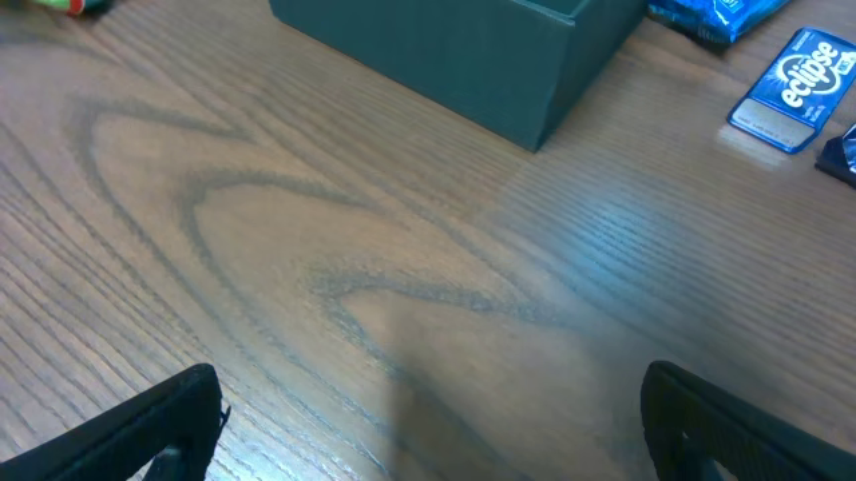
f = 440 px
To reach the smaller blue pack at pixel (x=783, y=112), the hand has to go right.
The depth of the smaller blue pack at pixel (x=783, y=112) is twenty-two centimetres.
